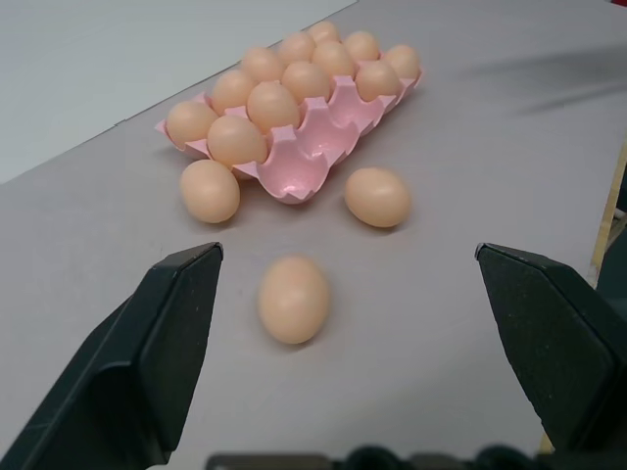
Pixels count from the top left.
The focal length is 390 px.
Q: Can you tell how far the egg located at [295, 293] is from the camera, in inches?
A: 7.7
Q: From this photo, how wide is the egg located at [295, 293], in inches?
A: 1.5
